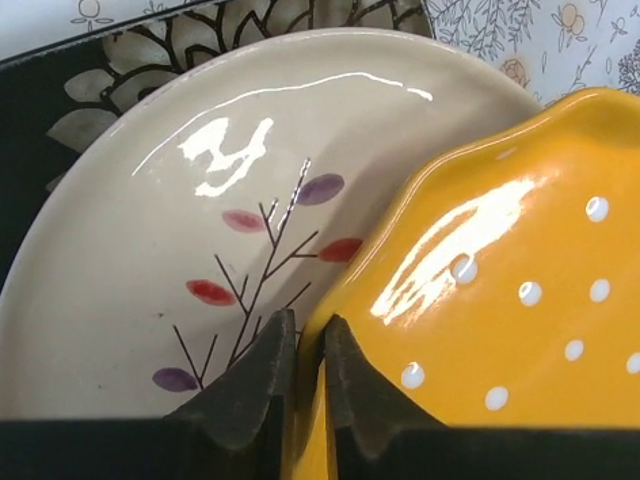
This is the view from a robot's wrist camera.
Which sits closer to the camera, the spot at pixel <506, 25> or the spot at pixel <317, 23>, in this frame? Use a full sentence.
Comparing the spot at pixel <506, 25> and the spot at pixel <317, 23>, the smaller distance from the camera belongs to the spot at pixel <317, 23>.
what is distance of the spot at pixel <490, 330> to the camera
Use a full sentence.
The spot at pixel <490, 330> appears at a camera distance of 166 mm.
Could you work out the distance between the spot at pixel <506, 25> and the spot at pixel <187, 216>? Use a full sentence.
The segment joining the spot at pixel <506, 25> and the spot at pixel <187, 216> has a length of 169 mm.
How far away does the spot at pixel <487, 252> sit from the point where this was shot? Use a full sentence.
The spot at pixel <487, 252> is at a depth of 160 mm.
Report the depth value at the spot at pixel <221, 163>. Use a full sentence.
From the look of it, the spot at pixel <221, 163> is 133 mm from the camera.
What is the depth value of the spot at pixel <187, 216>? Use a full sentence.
The spot at pixel <187, 216> is at a depth of 132 mm.
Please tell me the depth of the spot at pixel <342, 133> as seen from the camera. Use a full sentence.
The scene depth at the spot at pixel <342, 133> is 147 mm.
